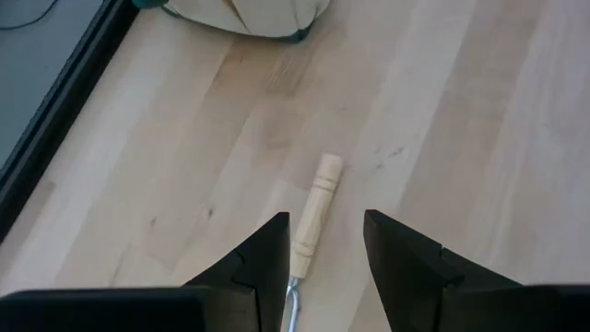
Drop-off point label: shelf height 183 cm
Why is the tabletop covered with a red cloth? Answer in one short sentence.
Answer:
The tabletop isn't covered with a red cloth; it is bare, pale wood.
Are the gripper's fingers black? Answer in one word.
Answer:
Yes
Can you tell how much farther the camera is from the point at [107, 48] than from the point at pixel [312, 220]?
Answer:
About 6.7 cm.
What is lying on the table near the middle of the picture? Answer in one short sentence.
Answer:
It is a tool with a light wooden handle and a metal shaft.
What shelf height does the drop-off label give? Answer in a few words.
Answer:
183 cm
